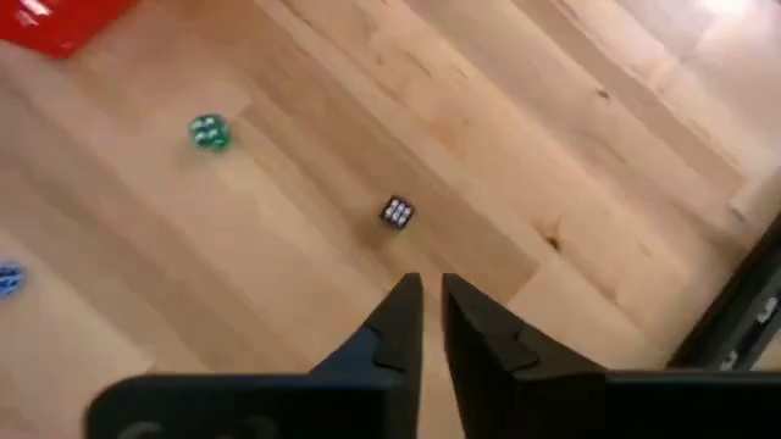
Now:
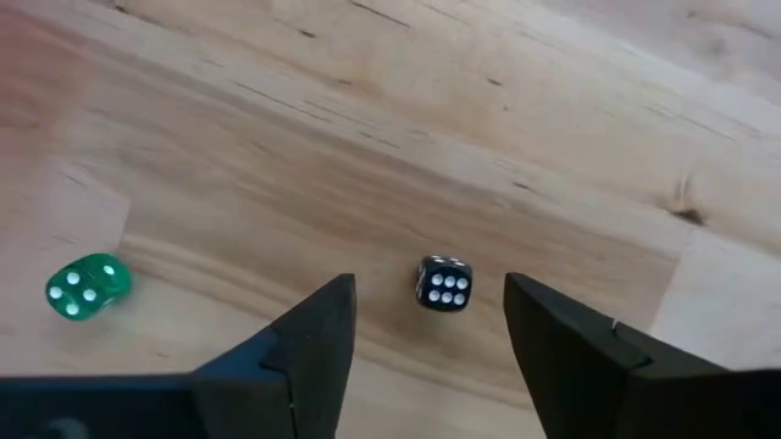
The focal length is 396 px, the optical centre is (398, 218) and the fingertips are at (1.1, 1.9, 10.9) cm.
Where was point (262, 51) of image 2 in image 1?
[355, 61]
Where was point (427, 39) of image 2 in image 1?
[439, 87]
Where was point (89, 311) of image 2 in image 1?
[204, 146]
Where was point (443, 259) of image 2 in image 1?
[402, 197]
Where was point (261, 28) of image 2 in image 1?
[359, 50]
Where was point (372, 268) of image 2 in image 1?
[361, 192]
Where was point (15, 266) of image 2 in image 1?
[175, 106]
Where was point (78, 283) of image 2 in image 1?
[211, 124]
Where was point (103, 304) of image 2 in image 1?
[210, 147]
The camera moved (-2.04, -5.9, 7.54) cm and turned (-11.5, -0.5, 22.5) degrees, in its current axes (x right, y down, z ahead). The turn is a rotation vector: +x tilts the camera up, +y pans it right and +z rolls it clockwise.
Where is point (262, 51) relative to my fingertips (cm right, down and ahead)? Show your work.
Same point in image 1: (355, 61)
Lens distortion: small
Corrected for the turn = (355, 61) rotated by (11.5, 0.5, -22.5) degrees = (275, -6)
Parallax in y = -6 - 51 = -57 px
Pixels from centre = -6 - 218 = -224 px
Depth = (focal length * move down - pixels from centre * move ahead) / parallax = (396 * (-5.9) - (-224) * 7.54) / (-57) = (-2336.4 - (-1688.96)) / (-57) = -647.44 / (-57) = 11.4 cm
Right of the camera = (x - centre x) * depth / focal length = (262 - 398) * 11.4 / 396 = -3.9 cm
Down from the camera = (y - centre y) * depth / focal length = (51 - 218) * 11.4 / 396 = -4.8 cm
From the fingertips = (right, down, depth) - fingertips = (-3.9, -4.8, 11.4) - (1.1, 1.9, 10.9) = (-5.0, -6.7, 0.5) cm
Would closing now pinch that exact spot? no
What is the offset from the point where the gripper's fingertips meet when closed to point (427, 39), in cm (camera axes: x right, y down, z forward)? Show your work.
Same point in image 1: (439, 87)
Lens distortion: small
Corrected for the turn = (439, 87) rotated by (11.5, 0.5, -22.5) degrees = (372, -14)
Parallax in x = 372 - 427 = -55 px
Pixels from centre = 372 - 398 = -26 px
Depth = (focal length * move right - pixels from centre * move ahead) / parallax = (396 * (-2.04) - (-26) * 7.54) / (-55) = (-807.84 - (-196.04)) / (-55) = -611.8 / (-55) = 11.1 cm
Right of the camera = (x - centre x) * depth / focal length = (427 - 398) * 11.1 / 396 = 0.8 cm
Down from the camera = (y - centre y) * depth / focal length = (39 - 218) * 11.1 / 396 = -5.0 cm
From the fingertips = (right, down, depth) - fingertips = (0.8, -5.0, 11.1) - (1.1, 1.9, 10.9) = (-0.3, -6.9, 0.2) cm
Would closing now pinch that exact spot? no
